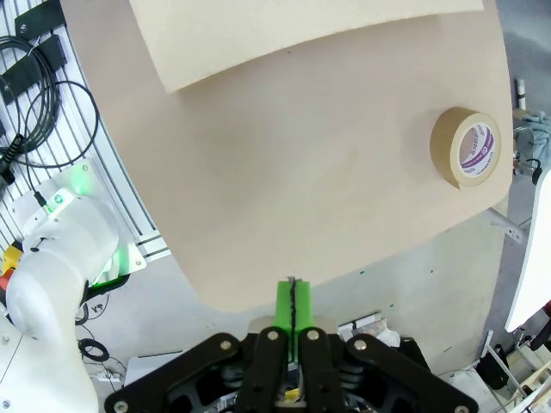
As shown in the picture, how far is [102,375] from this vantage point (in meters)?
1.750

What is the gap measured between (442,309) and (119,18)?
2537 millimetres

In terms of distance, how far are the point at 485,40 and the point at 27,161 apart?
81.4 cm

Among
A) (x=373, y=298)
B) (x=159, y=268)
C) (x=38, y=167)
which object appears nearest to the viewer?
(x=38, y=167)

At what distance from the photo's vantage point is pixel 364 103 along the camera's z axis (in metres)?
0.362

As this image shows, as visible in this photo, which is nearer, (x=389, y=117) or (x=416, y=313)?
(x=389, y=117)

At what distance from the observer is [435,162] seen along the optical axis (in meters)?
0.406

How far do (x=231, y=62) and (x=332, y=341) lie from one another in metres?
0.212

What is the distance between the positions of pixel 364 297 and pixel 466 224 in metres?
0.827

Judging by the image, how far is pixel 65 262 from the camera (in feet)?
1.156

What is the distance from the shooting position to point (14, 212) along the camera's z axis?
46.5cm

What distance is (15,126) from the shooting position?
0.402 m

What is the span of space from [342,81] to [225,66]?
17.8 centimetres

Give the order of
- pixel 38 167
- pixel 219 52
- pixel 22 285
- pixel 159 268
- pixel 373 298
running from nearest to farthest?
pixel 219 52, pixel 22 285, pixel 38 167, pixel 159 268, pixel 373 298

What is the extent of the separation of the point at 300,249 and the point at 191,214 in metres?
0.162

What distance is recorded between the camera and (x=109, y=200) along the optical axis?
498mm

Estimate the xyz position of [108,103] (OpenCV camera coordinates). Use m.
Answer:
(-0.197, -0.130, 0.310)

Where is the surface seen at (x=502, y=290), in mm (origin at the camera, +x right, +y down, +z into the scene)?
(2080, 704, 2205)

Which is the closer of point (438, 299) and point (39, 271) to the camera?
point (39, 271)

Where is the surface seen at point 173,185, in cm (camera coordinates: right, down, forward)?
(-12.7, -3.5, 36.8)

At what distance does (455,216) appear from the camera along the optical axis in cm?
46.7

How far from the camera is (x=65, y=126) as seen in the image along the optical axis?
434 millimetres

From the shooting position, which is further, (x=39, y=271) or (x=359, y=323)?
(x=359, y=323)
